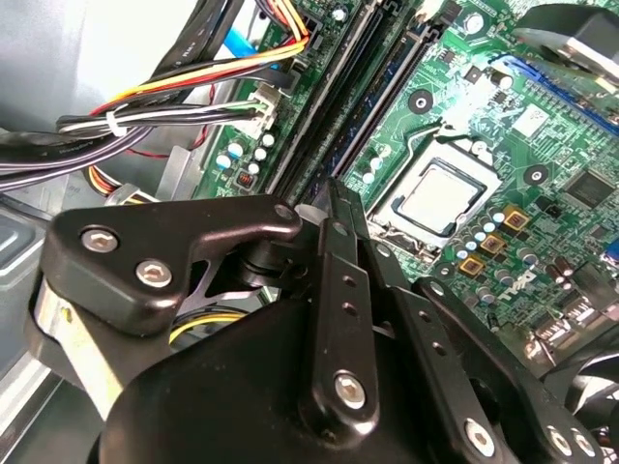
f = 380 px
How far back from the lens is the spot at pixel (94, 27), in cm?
Approximately 19.7 centimeters.
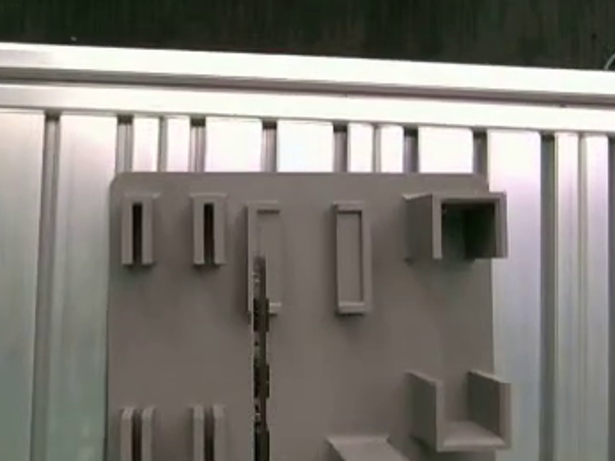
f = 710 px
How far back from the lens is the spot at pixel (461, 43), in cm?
Approximately 124.0 centimeters.
